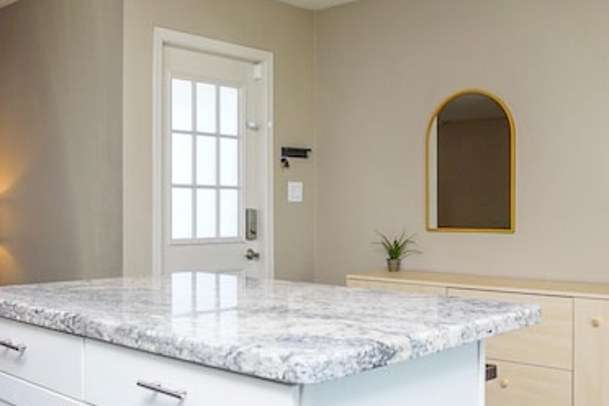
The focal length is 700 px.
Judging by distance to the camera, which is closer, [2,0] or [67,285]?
[67,285]

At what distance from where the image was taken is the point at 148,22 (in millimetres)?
3663

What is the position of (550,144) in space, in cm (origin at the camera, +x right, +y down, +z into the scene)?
(124, -29, 377)

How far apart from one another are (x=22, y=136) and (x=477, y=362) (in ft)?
11.5

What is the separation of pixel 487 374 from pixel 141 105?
2514 mm

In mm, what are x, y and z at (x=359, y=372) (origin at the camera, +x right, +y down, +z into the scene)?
(86, 271, 1137)

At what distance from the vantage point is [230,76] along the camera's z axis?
4.20 metres

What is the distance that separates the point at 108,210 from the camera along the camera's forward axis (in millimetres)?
3633

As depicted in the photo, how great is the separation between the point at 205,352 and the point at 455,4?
11.2ft

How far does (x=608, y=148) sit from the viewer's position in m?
3.59

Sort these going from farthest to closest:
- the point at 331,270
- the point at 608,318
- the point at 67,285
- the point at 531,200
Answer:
the point at 331,270 > the point at 531,200 > the point at 608,318 > the point at 67,285

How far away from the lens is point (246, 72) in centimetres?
433

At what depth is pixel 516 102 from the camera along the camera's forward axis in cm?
389

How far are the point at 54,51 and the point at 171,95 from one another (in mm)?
792

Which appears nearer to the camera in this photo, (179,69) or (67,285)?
(67,285)

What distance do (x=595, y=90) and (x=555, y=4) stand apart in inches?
19.5

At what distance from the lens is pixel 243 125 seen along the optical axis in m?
4.31

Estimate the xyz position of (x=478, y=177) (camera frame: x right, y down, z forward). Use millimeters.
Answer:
(946, -138, 4006)

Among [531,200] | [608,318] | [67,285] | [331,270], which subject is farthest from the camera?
[331,270]

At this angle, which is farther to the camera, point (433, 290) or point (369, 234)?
point (369, 234)

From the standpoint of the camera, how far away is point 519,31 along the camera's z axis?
388 centimetres

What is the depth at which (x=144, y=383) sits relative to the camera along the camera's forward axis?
4.25 ft

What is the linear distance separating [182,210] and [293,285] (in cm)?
202
